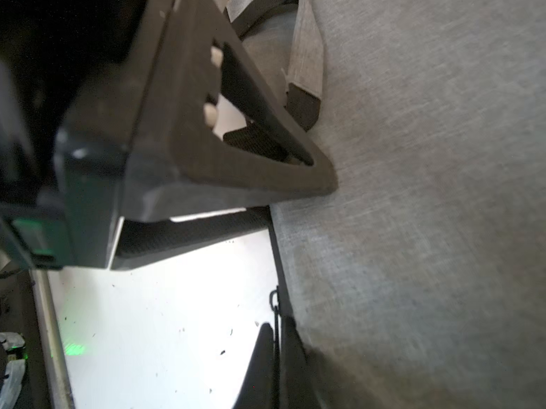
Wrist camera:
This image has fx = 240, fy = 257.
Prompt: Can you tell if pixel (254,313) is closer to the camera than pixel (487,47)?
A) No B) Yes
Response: A

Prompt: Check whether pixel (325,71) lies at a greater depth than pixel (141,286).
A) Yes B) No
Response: B

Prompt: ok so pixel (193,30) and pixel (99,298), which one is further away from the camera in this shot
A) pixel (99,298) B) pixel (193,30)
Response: A

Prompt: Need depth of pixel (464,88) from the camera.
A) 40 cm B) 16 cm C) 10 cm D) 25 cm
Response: C

